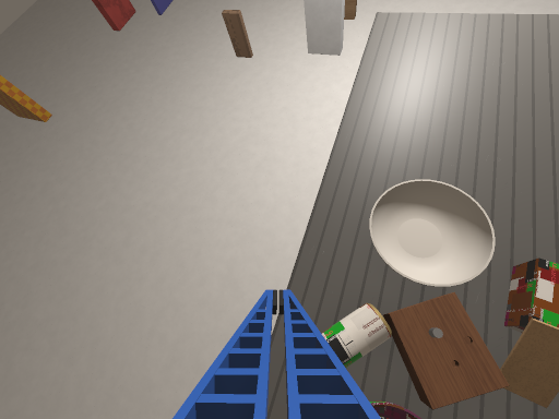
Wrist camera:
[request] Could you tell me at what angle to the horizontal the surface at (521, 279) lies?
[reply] Approx. 90°.
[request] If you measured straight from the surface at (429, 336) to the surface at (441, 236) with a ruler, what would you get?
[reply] Approx. 16.9 cm.
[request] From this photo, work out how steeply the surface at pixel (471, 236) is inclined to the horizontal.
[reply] Approx. 46°.
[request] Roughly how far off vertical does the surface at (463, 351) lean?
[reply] Approx. 90°.
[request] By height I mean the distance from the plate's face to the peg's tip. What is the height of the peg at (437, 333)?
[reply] Approx. 1.6 cm.
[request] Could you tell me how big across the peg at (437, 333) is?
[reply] Approx. 1.2 cm.
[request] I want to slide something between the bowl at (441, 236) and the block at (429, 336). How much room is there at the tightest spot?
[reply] Approx. 0.8 cm.
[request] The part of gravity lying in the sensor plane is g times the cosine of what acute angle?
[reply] Approx. 63°.
